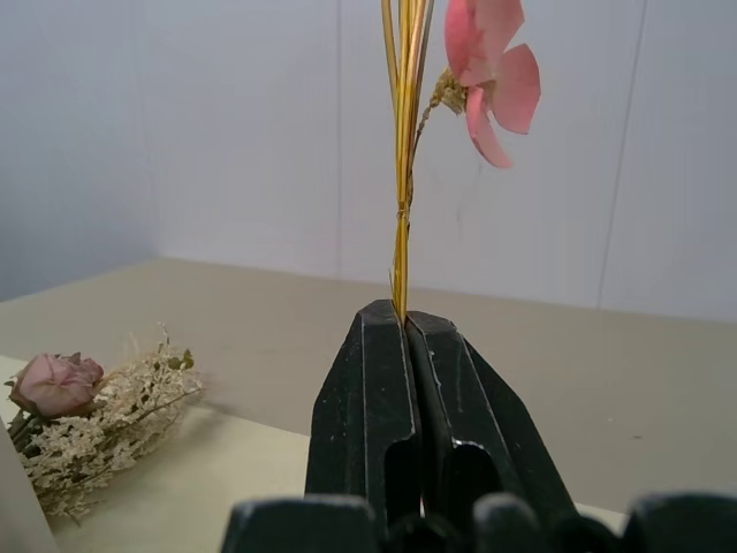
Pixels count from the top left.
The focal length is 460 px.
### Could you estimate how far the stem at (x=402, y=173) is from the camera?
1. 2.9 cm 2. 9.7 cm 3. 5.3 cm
2

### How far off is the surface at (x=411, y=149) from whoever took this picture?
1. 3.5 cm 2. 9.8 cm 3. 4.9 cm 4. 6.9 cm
2

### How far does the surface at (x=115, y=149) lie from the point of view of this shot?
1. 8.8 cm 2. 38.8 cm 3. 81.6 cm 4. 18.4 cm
3

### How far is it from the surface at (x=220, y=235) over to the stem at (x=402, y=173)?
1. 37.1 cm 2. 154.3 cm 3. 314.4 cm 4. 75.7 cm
4

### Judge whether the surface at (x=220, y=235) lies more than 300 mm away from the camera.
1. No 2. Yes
2

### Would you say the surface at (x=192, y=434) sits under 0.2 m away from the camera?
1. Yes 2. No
2

